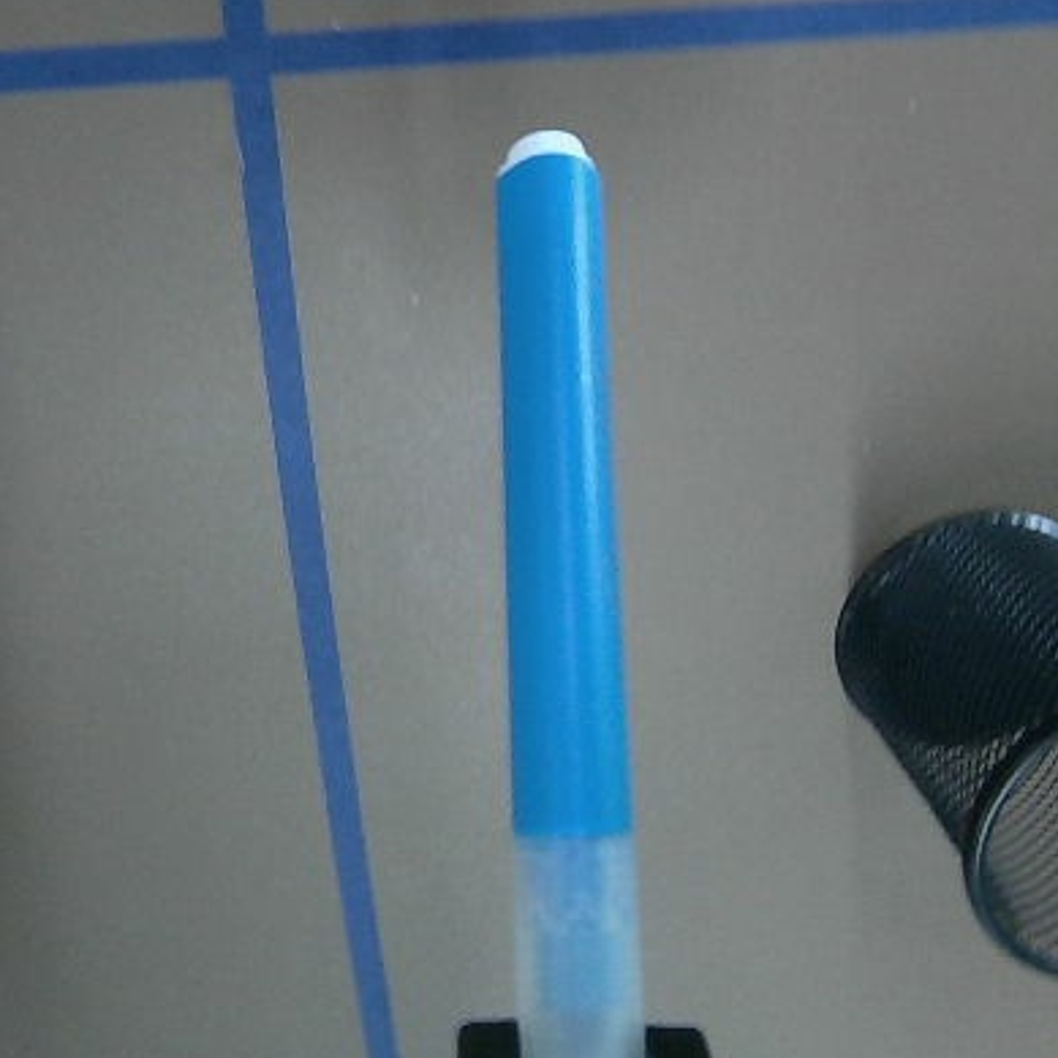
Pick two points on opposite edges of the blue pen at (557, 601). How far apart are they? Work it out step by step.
Actual size ≈ 1.4 cm
Edge pixels: (510, 603), (619, 600)
Apparent size = √((619 − 510)² + (603 − 600)²) = 109 px
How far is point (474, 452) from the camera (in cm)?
35.1
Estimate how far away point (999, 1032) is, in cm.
44.8
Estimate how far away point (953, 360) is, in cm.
35.6
